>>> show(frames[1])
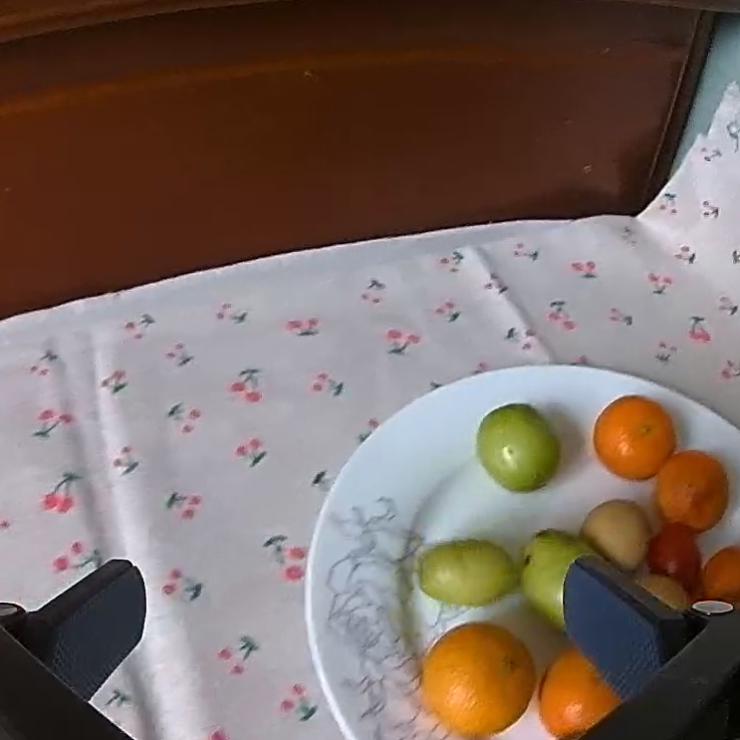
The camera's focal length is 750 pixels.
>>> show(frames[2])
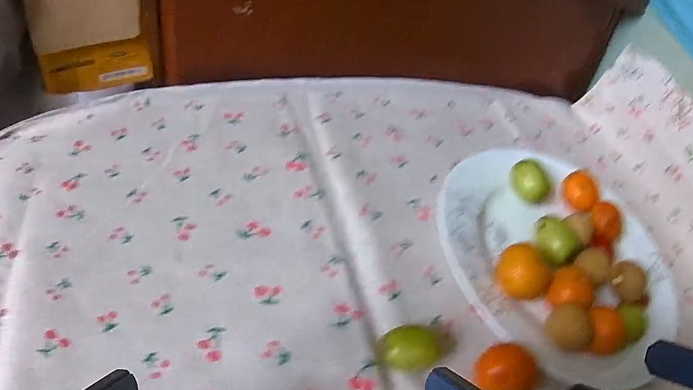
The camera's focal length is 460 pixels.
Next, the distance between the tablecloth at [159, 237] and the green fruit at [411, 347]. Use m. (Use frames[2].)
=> Straight line: 0.154 m.
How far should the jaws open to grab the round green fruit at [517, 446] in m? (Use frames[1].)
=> roughly 0.033 m
